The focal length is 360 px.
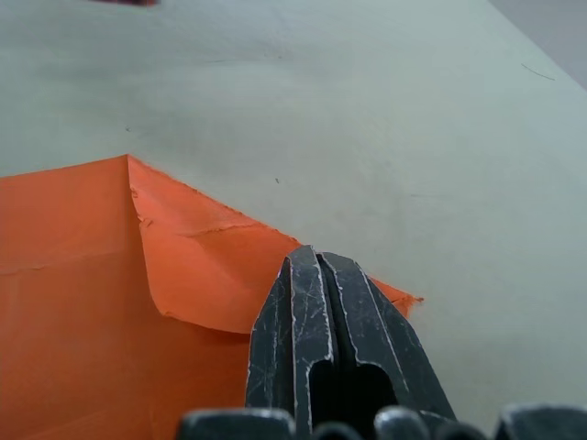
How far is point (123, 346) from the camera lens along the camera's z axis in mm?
85

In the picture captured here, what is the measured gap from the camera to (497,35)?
211mm

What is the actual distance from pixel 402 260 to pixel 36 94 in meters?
0.143

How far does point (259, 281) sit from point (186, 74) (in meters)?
0.098

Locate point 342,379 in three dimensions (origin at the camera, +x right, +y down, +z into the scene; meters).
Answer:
(0.008, 0.027, 0.060)

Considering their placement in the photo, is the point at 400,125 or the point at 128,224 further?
the point at 400,125

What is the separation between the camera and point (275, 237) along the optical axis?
10.9cm

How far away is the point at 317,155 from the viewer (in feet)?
0.445

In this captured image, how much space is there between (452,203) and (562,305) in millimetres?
47

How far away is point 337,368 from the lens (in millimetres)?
60

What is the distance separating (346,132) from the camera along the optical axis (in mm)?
144

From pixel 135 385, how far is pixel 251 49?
5.64 inches

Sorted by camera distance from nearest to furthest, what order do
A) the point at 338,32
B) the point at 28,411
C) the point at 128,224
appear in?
1. the point at 28,411
2. the point at 128,224
3. the point at 338,32

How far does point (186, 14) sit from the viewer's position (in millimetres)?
173

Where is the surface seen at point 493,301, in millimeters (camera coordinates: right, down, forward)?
(62, 26, 111)

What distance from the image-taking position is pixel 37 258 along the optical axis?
3.75 inches

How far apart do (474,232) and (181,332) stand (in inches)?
3.99

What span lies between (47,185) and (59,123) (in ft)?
0.106

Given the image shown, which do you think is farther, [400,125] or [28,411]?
[400,125]

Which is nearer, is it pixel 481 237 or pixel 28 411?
pixel 28 411

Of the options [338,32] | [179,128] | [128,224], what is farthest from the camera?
[338,32]

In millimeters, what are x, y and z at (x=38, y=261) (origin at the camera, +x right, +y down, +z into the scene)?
(-68, 12, 95)

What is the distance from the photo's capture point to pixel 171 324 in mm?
89
